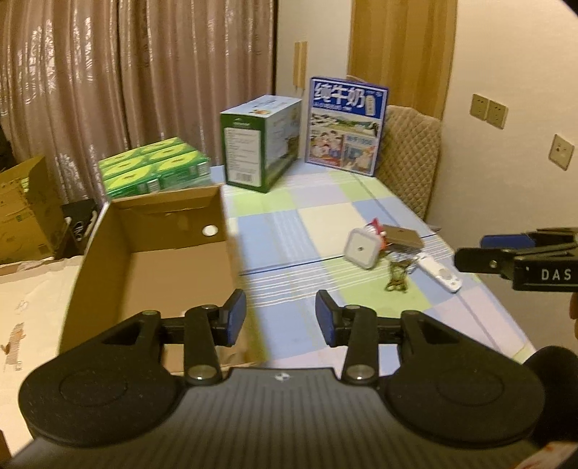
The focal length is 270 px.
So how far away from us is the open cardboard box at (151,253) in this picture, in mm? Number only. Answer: 499
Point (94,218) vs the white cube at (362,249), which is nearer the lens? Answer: white cube at (362,249)
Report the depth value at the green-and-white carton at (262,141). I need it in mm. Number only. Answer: 612
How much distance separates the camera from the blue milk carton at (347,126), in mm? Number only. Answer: 741
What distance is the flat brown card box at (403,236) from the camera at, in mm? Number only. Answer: 535
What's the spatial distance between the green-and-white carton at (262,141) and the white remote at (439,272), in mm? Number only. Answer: 485
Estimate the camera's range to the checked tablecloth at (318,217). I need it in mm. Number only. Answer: 627
